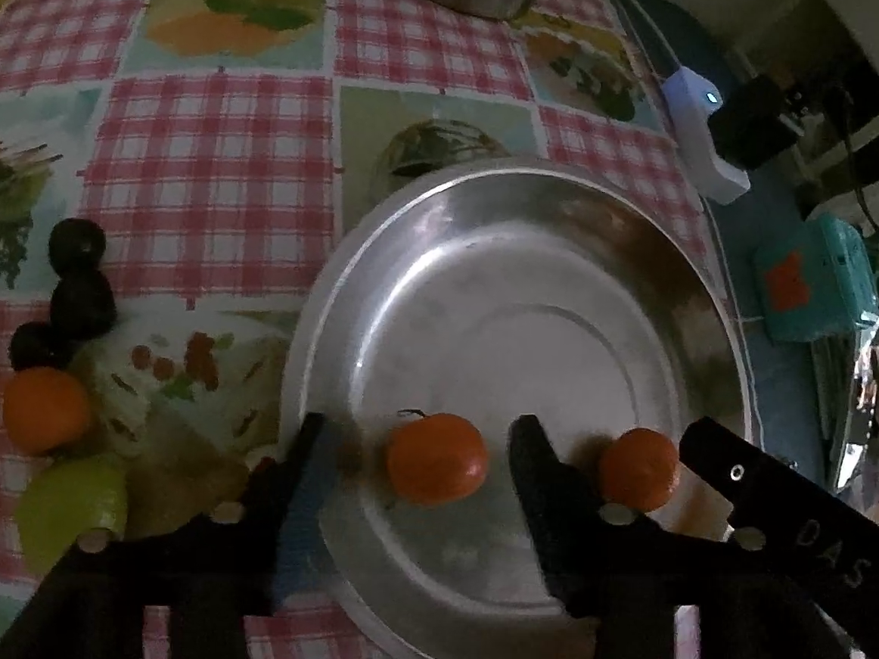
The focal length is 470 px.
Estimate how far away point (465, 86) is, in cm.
25.2
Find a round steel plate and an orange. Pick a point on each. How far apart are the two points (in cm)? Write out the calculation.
Round steel plate: pixel (560, 239), depth ~ 22.8 cm
Orange: pixel (436, 458), depth ~ 15.2 cm
Offset across the image ~ 10.8 cm
Depth offset = 22.8 - 15.2 = 7.6 cm
Total distance = sqrt(offset across the image**2 + depth offset**2) = sqrt(10.8**2 + 7.6**2) = 13.2 cm
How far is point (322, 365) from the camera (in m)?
0.157
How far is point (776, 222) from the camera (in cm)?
33.2
